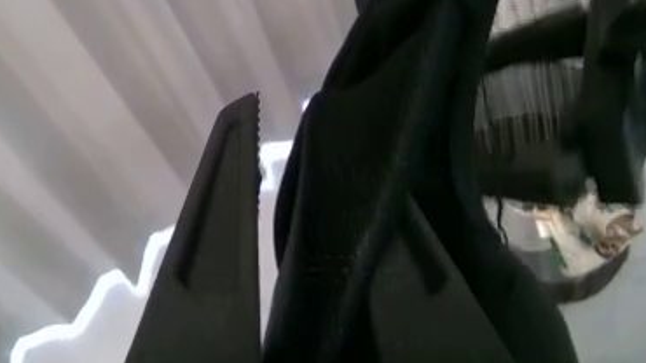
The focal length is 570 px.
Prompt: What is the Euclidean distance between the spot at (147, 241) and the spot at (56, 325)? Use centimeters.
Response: It's about 29.7 cm.

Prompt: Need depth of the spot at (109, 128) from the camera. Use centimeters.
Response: Approximately 124.7 cm.

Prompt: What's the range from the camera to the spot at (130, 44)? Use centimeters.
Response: The camera is 117.4 cm from the spot at (130, 44).

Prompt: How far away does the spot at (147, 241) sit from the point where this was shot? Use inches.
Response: I'd estimate 56.8 in.

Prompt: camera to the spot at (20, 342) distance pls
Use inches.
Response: The spot at (20, 342) sits about 52.4 in away.

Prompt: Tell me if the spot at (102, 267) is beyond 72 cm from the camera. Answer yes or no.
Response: Yes

